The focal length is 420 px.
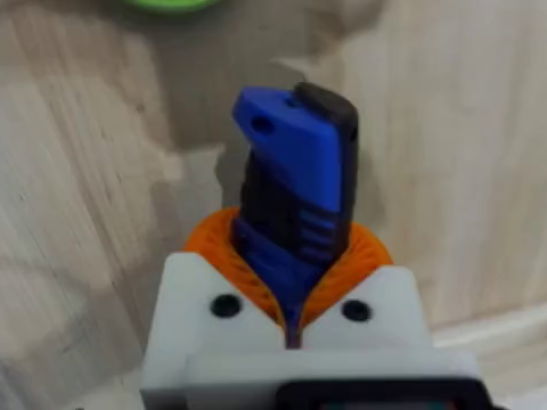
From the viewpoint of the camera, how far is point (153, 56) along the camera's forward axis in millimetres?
210

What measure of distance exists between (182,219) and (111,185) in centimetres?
4.6

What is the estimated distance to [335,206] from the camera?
0.533 feet

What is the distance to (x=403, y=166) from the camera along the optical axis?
0.274 metres

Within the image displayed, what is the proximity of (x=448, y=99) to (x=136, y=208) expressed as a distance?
0.663 feet

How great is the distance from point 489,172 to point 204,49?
0.696ft

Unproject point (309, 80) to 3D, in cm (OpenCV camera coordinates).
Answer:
(2.0, -7.0, 23.3)

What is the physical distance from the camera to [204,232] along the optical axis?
17.2cm

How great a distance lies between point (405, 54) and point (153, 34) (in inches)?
5.50

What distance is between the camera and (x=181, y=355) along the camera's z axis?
0.122m

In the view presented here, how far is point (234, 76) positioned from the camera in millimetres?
223

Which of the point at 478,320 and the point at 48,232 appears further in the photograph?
the point at 478,320

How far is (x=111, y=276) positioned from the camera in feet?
0.862

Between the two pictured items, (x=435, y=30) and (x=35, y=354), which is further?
(x=35, y=354)

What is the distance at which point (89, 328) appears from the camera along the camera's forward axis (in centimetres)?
27.8

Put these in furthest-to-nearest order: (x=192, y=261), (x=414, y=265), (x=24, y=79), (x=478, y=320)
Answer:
(x=478, y=320), (x=414, y=265), (x=24, y=79), (x=192, y=261)

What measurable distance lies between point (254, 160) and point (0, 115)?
0.137 meters

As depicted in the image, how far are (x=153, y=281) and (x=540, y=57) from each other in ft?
0.939

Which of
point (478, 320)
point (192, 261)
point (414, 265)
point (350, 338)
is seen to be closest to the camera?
point (350, 338)

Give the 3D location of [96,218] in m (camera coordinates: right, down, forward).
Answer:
(-0.102, 0.008, 0.242)

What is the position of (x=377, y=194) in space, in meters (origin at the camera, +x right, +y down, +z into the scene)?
(0.070, -0.007, 0.279)

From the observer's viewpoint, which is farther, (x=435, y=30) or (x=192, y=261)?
(x=435, y=30)

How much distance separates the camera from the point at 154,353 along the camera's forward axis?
0.124 meters
